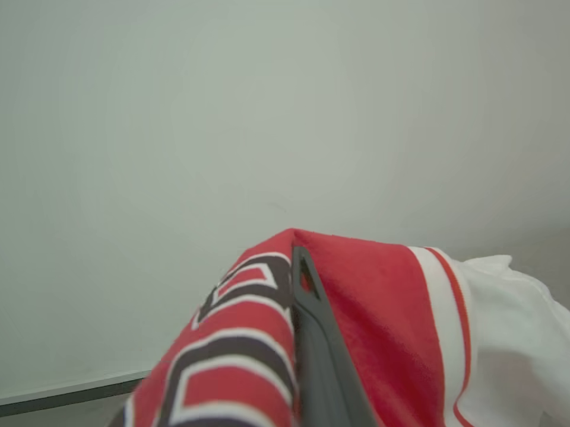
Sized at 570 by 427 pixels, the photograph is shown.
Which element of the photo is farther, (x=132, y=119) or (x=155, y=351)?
(x=155, y=351)

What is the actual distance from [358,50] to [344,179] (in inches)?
10.14

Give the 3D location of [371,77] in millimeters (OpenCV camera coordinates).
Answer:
(178, -280, 614)

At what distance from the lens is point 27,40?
1.750 feet

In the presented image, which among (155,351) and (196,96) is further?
(155,351)

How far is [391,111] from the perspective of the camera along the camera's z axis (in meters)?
0.637

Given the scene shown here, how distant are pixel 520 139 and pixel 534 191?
153 millimetres

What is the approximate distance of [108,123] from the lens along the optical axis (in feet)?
1.922

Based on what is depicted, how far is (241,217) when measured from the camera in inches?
26.09

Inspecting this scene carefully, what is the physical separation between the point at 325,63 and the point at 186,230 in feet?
1.501

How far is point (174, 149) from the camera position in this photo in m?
0.611

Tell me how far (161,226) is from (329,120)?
432 millimetres

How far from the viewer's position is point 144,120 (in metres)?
0.592

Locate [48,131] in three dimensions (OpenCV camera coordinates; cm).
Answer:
(-46.0, -15.9, 57.6)

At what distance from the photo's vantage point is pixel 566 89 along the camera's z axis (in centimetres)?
66.4

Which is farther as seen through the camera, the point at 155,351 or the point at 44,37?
the point at 155,351

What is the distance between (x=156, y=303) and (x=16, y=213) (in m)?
0.344

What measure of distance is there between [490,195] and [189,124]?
732 mm

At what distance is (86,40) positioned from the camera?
54.5 centimetres

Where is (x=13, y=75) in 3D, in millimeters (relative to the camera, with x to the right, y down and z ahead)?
(-502, -257, 544)

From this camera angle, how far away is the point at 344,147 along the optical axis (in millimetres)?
647
